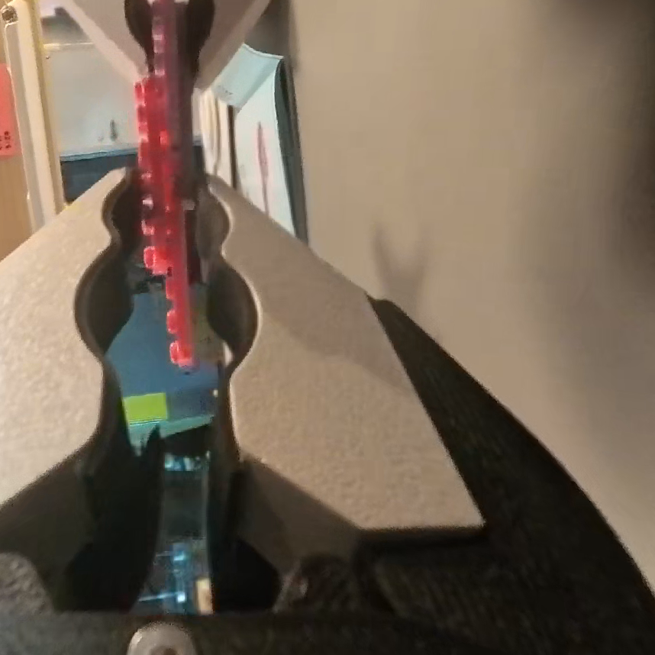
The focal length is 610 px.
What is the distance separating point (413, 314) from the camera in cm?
19.4

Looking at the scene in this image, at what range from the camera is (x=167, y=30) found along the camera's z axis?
0.122 meters

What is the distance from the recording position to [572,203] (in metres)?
0.122

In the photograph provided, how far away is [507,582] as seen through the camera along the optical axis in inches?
2.76

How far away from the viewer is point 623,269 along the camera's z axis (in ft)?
0.375

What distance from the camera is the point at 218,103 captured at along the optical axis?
0.475 metres

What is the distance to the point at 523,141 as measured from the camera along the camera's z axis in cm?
13.1

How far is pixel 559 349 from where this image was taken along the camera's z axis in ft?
0.441
